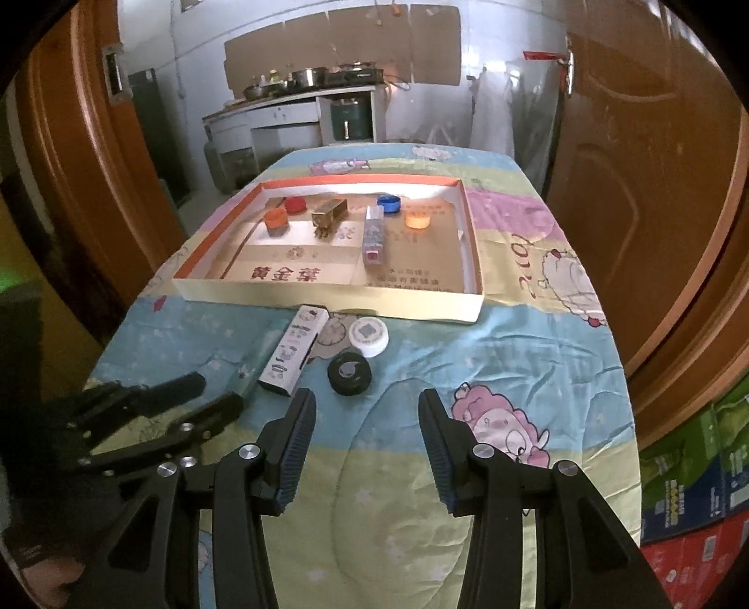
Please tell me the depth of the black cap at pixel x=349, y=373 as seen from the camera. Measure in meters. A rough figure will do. 0.19
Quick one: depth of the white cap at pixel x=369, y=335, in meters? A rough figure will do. 0.21
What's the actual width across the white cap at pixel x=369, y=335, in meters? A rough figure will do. 0.03
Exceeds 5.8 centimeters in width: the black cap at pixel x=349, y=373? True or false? False
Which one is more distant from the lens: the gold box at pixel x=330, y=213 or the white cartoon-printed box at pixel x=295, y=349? gold box
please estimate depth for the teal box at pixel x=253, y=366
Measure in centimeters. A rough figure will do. 20
